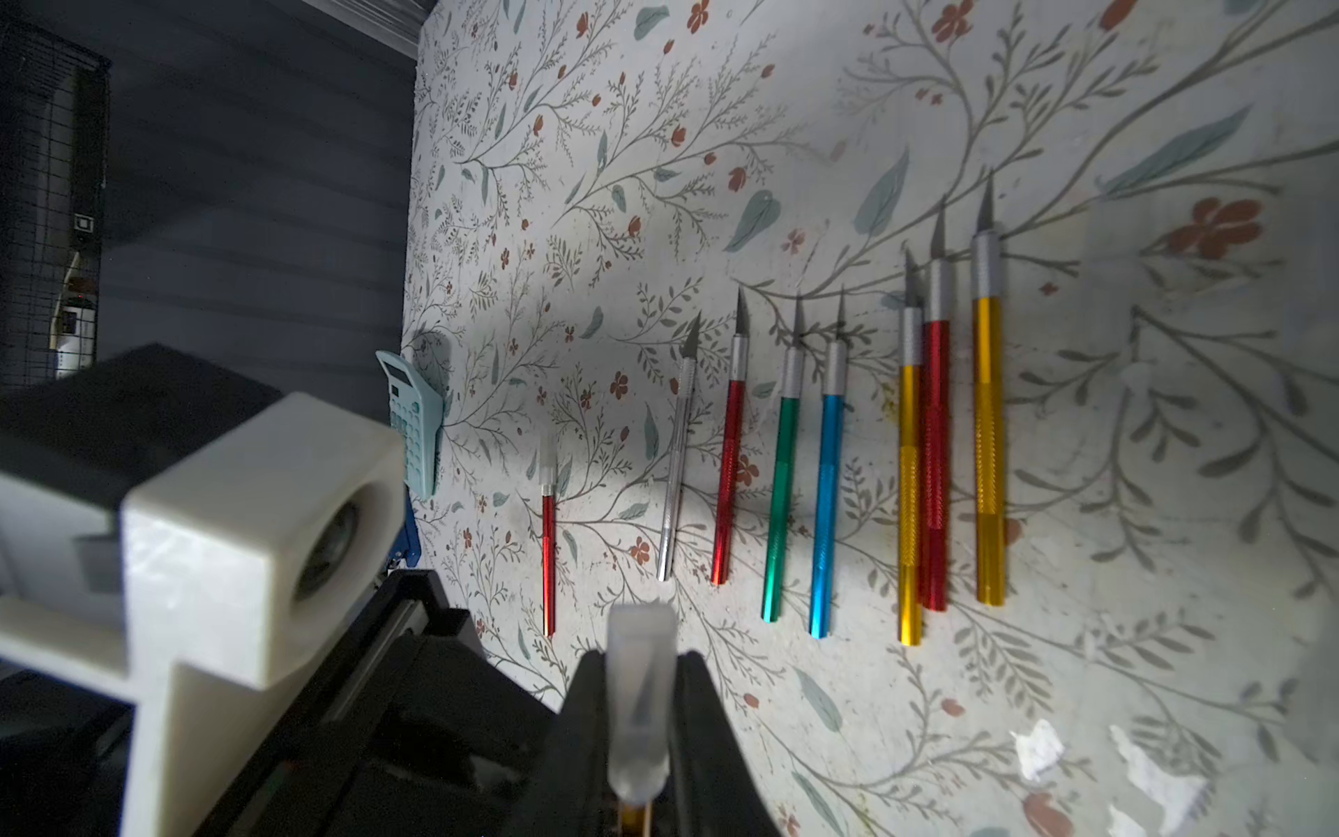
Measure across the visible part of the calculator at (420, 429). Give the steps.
True size ≈ 13.6 cm
Endpoints: (406, 361), (433, 493)
Apparent size = sqrt((433 - 406)^2 + (493 - 361)^2) = 135 px
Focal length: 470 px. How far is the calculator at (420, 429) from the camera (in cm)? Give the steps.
Distance = focal length * true size / apparent size = 470 * 13.6 / 135 = 47.3 cm
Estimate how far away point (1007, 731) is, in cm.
15.1
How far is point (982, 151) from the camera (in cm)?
16.2
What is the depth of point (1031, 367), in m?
0.150
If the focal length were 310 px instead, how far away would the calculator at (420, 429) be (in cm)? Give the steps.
Distance = focal length * true size / apparent size = 310 * 13.6 / 135 = 31.2 cm
